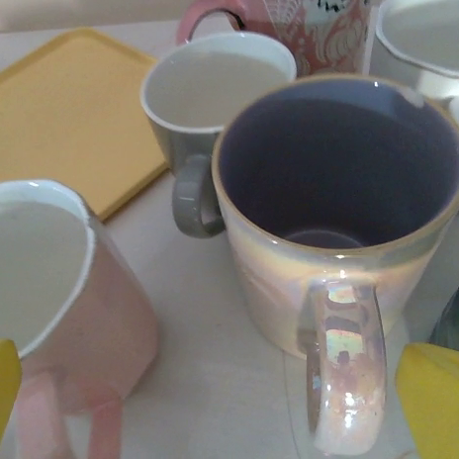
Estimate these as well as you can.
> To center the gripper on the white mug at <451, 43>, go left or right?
right
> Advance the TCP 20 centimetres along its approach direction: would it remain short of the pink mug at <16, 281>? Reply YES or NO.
NO
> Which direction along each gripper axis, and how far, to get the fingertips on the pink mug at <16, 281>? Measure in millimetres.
left 95 millimetres / down 41 millimetres / forward 89 millimetres
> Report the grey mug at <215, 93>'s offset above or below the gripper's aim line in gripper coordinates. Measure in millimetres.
up 39 millimetres
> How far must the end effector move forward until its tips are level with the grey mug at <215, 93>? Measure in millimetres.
157 millimetres
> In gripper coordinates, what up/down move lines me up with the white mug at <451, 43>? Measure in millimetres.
up 66 millimetres
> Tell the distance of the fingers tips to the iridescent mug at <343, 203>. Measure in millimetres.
148 millimetres
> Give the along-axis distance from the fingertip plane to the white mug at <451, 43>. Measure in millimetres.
125 millimetres
